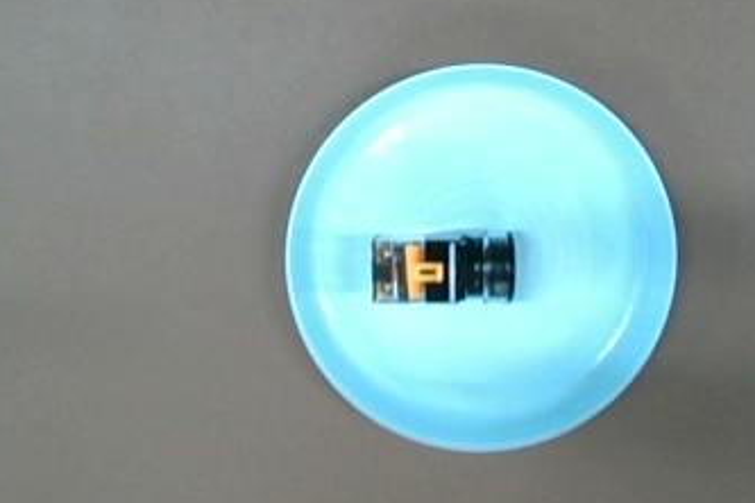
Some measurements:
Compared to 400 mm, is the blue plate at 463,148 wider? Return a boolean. false
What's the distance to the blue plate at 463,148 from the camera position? 42.3 cm
